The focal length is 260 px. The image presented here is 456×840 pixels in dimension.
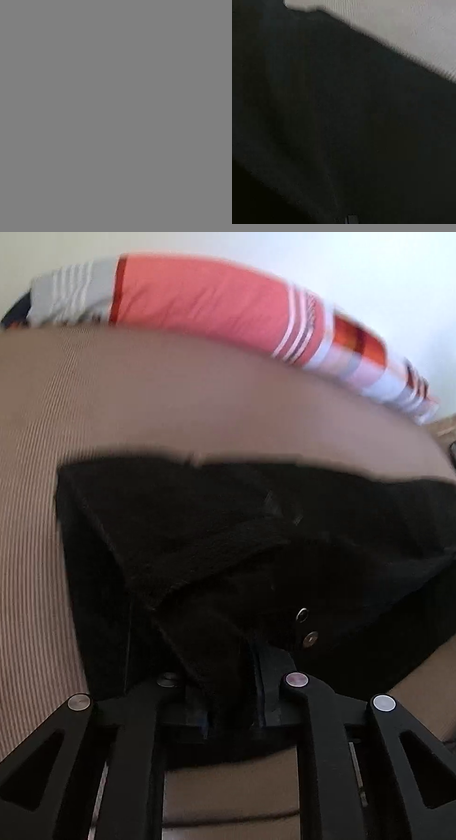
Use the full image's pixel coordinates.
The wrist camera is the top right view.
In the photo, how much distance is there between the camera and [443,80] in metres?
0.183

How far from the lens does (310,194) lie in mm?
118

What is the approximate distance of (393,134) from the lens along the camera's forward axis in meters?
0.155

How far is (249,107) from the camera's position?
151 mm

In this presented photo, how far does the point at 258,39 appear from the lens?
0.187m

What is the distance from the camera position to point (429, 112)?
6.54 inches

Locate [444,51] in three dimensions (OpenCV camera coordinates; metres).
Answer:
(0.088, -0.056, 0.214)

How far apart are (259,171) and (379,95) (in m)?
0.090

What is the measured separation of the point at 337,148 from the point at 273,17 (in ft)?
0.431

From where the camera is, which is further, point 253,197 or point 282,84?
point 282,84

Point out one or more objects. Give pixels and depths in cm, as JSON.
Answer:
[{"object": "pants", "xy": [379, 132], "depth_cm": 15.5}]

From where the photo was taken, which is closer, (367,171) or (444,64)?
(367,171)

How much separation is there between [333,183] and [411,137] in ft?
0.187

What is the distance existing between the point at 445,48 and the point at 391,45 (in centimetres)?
4.9

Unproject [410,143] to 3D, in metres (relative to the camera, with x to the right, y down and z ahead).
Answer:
(0.040, 0.019, 0.152)

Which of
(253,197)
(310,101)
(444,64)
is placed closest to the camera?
(253,197)

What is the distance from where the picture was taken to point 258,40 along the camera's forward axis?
18.6cm

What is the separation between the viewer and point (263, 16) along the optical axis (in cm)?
20.6
